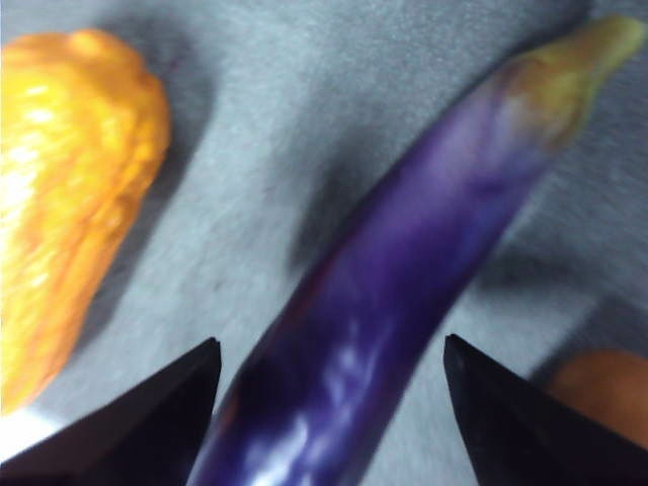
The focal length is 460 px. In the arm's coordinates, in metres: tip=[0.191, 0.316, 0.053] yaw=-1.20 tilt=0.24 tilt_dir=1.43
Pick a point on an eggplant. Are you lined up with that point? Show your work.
Eggplant: at (405, 294)
Going straight down, the gripper lands at: (335, 351)
Error right in the image ≈ 0.017 m
Error up in the image ≈ 0.017 m
Image right, in the arm's axes = (cos(yaw), sin(yaw)) = (cos(-1.20), sin(-1.20)) = (0.362, -0.932)
Image up, in the arm's axes = (-sin(yaw), cos(yaw)) = (0.932, 0.362)
Move = error right × image right + error up × image up = 0.017 × (0.362, -0.932) + 0.017 × (0.932, 0.362) = (0.022, -0.010) m
Goal = tip + move = (0.191, 0.316) + (0.022, -0.010) = (0.213, 0.306) m
Distance to move = √(0.022² + (-0.010)²) = 0.024 m
Lined up (within 0.02 m)? 0.024 ≥ 0.02, so no
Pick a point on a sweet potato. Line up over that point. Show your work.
Sweet potato: at (597, 389)
Going straight down, the gripper lands at: (335, 351)
Error right in the image ≈ 0.068 m
Error up in the image ≈ -0.006 m
Image right, in the arm's axes = (cos(yaw), sin(yaw)) = (cos(-1.20), sin(-1.20)) = (0.362, -0.932)
Image up, in the arm's axes = (-sin(yaw), cos(yaw)) = (0.932, 0.362)
Move = error right × image right + error up × image up = 0.068 × (0.362, -0.932) + (-0.006) × (0.932, 0.362) = (0.019, -0.066) m
Goal = tip + move = (0.191, 0.316) + (0.019, -0.066) = (0.210, 0.250) m
Distance to move = √(0.019² + (-0.066)²) = 0.069 m
Lined up before moving (within 0.02 m)? 0.069 ≥ 0.02, so no
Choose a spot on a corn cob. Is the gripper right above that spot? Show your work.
Corn cob: at (61, 203)
Going straight down, the gripper lands at: (335, 351)
Error right in the image ≈ -0.073 m
Error up in the image ≈ 0.038 m
Image right, in the arm's axes = (cos(yaw), sin(yaw)) = (cos(-1.20), sin(-1.20)) = (0.362, -0.932)
Image up, in the arm's axes = (-sin(yaw), cos(yaw)) = (0.932, 0.362)
Move = error right × image right + error up × image up = -0.073 × (0.362, -0.932) + 0.038 × (0.932, 0.362) = (0.009, 0.082) m
Goal = tip + move = (0.191, 0.316) + (0.009, 0.082) = (0.200, 0.398) m
Distance to move = √(0.009² + 0.082²) = 0.082 m
Lined up (within 0.02 m)? 0.082 ≥ 0.02, so no
